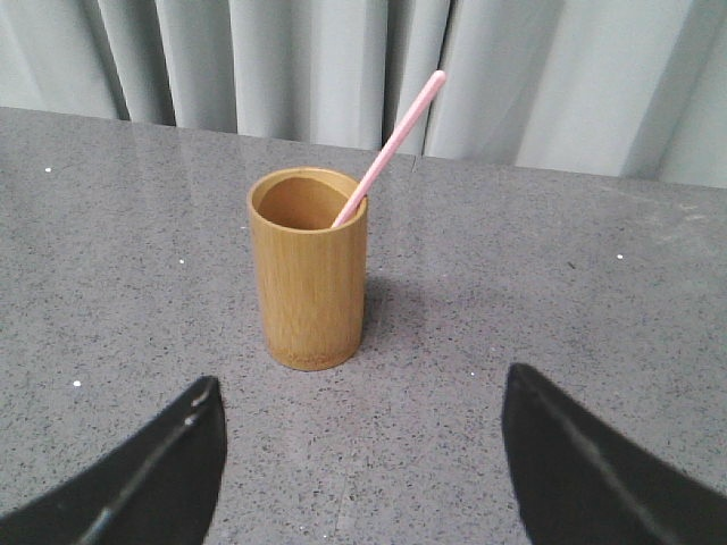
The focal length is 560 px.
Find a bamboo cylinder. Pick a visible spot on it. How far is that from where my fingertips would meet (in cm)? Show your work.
Where the fingertips would meet: at (374, 412), depth ~ 11.7 cm
Bamboo cylinder: at (309, 263), depth ~ 34.7 cm
Ahead = object depth - fingertip depth = 34.7 - 11.7 = 23.0 cm
Right of the fingertips ~ -3.4 cm
Down from the fingertips ~ -2.9 cm
Straight-line distance = sqrt(ahead**2 + right**2 + down**2) = sqrt(23.0**2 + (-3.4)**2 + (-2.9)**2) = 23.4 cm
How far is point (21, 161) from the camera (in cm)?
64.4
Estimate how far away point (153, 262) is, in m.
0.51
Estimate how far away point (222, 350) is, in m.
0.43
